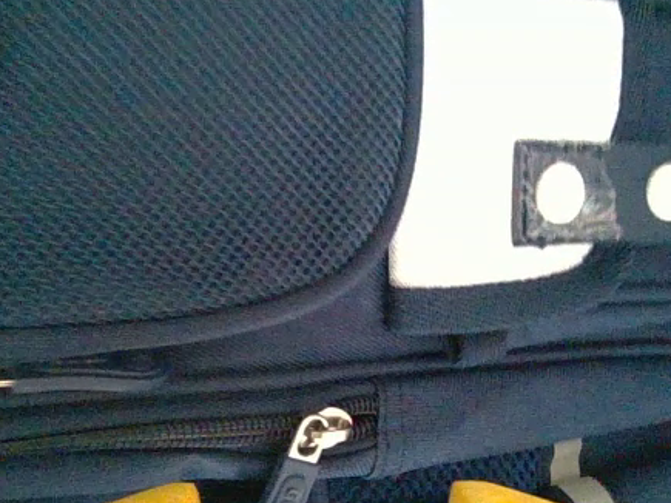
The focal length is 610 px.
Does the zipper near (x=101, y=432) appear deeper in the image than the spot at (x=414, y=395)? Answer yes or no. no
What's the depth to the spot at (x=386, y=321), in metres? 0.139
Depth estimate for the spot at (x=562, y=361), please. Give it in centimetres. 16.1
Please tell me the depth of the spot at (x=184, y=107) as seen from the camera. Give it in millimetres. 104
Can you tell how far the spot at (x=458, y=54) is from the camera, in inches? 5.4
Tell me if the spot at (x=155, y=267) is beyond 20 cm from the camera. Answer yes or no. no
